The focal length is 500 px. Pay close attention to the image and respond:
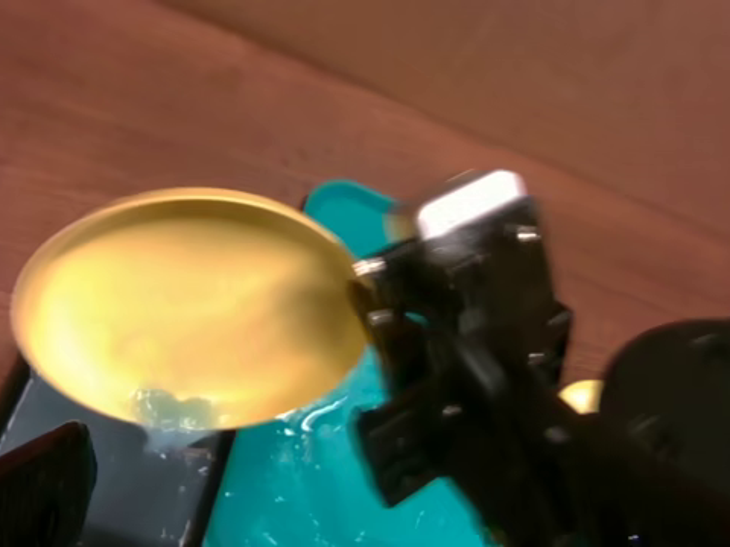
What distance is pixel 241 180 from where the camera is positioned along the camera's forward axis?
1.753 feet

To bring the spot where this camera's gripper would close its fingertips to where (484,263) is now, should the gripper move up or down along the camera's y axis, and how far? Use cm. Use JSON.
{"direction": "up", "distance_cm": 3.7}

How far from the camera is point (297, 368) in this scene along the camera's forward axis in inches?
11.85

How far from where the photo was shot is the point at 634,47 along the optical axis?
1.797ft

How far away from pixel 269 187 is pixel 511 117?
1.120ft

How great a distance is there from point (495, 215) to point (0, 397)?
424mm

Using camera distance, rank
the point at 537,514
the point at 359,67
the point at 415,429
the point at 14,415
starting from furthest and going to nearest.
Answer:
the point at 359,67 → the point at 14,415 → the point at 415,429 → the point at 537,514

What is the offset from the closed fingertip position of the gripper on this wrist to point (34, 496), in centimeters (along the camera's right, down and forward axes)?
(-4.4, 0.1, -2.2)

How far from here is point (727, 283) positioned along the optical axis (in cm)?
80.6

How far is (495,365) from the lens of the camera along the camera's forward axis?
177mm

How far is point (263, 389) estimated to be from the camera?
0.303m

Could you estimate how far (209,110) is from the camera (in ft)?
1.790

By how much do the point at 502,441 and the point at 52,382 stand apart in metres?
0.227

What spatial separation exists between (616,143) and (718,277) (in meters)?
0.305

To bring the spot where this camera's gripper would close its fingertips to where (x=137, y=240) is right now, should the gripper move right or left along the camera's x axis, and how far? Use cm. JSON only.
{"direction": "left", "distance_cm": 10.0}

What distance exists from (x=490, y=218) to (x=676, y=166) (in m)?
0.686

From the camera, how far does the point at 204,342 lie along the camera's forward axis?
272 millimetres

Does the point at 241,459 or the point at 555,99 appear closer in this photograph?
the point at 241,459

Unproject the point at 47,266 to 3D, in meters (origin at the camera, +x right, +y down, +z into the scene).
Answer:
(-0.147, -0.003, 0.219)

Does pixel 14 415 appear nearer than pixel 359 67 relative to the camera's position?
Yes

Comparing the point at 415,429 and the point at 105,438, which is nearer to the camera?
the point at 415,429

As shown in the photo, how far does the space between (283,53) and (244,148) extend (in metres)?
0.150

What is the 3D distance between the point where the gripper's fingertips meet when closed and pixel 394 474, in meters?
0.106

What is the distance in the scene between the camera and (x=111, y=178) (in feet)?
1.571

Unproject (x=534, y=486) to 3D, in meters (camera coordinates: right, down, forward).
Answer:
(0.054, 0.068, 0.159)

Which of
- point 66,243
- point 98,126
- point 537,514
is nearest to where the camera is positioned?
point 537,514

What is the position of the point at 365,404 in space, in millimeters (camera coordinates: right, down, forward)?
(0, 135, 509)
